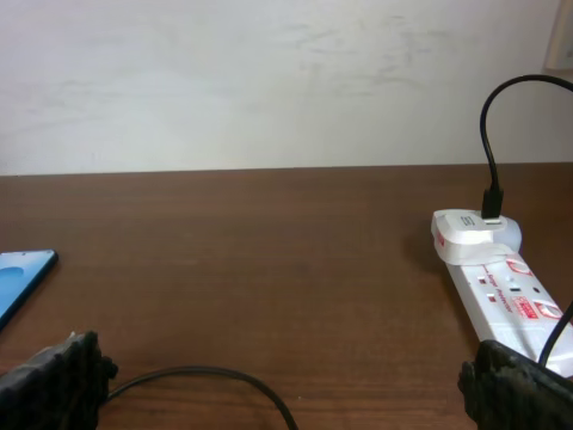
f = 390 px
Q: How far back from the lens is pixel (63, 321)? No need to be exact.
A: Roughly 35 centimeters
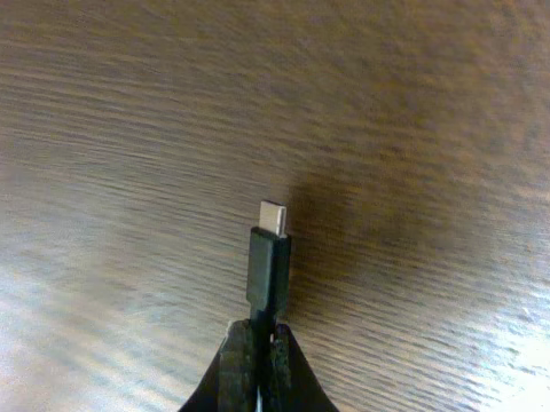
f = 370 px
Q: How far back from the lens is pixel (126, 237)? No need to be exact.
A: Roughly 12 centimeters
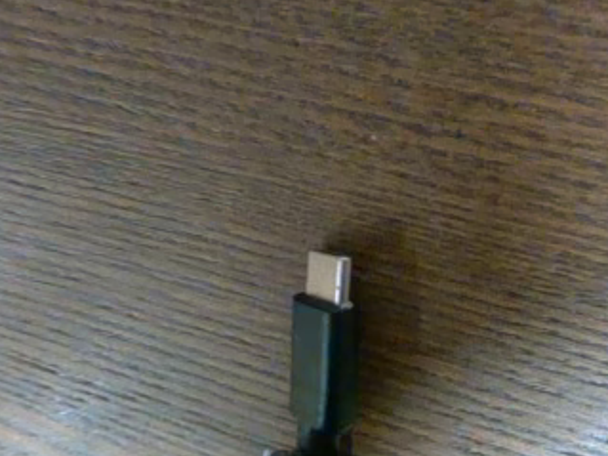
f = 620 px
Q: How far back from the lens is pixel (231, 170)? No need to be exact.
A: Roughly 9 centimeters
